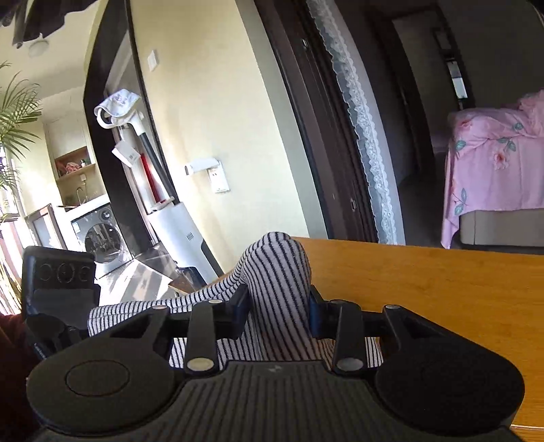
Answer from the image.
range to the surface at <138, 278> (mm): 2391
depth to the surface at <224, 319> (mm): 97
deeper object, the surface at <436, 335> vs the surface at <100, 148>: surface at <100, 148>
